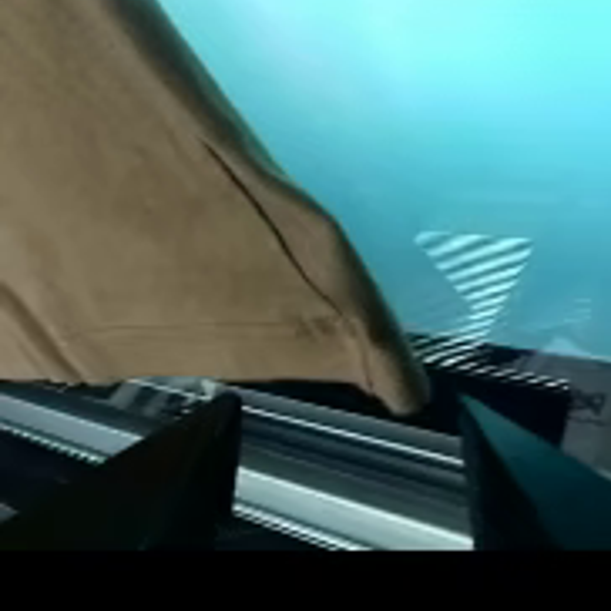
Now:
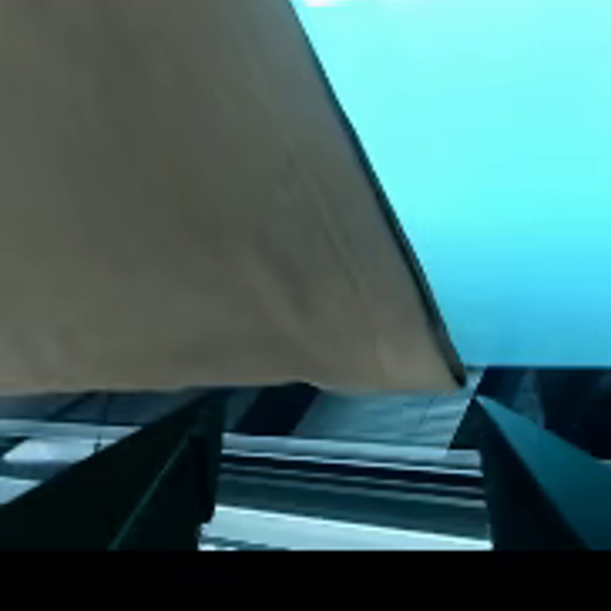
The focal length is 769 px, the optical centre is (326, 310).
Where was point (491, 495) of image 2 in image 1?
on the gripper
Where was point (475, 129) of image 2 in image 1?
out of view
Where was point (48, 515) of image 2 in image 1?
on the gripper
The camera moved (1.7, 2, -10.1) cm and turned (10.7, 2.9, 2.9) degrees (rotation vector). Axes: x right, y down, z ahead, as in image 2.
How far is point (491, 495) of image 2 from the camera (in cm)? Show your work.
In image 1: it moves with the camera, so can't triangulate
Depth: about 15.3 cm
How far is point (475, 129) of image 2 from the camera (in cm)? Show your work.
In image 1: out of view, so can't triangulate
Depth: about 21.5 cm
